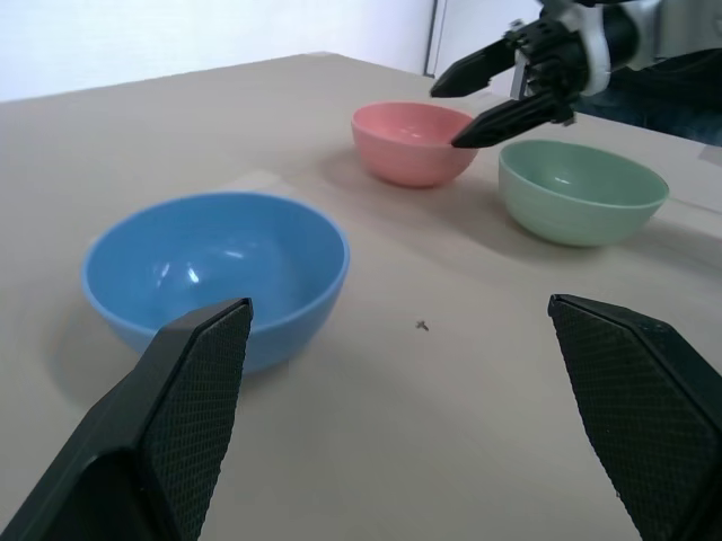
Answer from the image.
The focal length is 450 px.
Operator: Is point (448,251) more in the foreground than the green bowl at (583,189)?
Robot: Yes.
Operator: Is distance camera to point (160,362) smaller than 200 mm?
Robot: Yes.
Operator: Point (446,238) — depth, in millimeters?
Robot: Somewhere near 346 mm.
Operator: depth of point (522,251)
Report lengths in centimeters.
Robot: Roughly 33.5 cm.
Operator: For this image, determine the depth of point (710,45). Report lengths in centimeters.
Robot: Its depth is about 28.5 cm.
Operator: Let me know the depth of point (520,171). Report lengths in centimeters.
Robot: It's roughly 38.6 cm from the lens.
